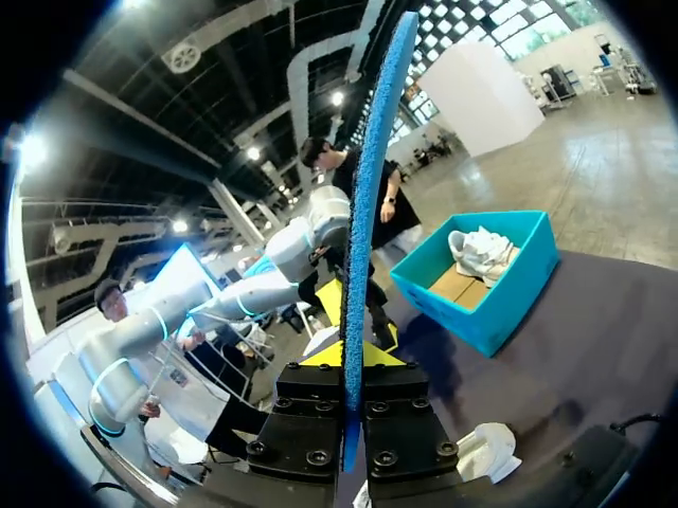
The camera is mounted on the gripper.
farther from camera: the spot at pixel (267, 222) or the spot at pixel (199, 183)?
Answer: spot at pixel (267, 222)
how far apart the spot at pixel (275, 334) and the spot at pixel (413, 94)
Answer in meters. Roughly is fine.
Answer: 7.6
Say the depth of the spot at pixel (275, 334). Answer in meters. Roughly is fine.
Answer: 4.1
Who's closer to the camera, the spot at pixel (413, 94) or the spot at pixel (467, 134)?
Answer: spot at pixel (467, 134)
What's the camera's distance to the spot at pixel (165, 241) (meters)? Roughly is fine.
Answer: 5.1
How far is the spot at pixel (255, 128) from where the picture was taken (meters)? Roughly is fine.
Answer: 5.2
What's the straight distance from the spot at pixel (267, 222) over to the spot at pixel (199, 183) (meters)? Roughly is fine.
Answer: 2.8
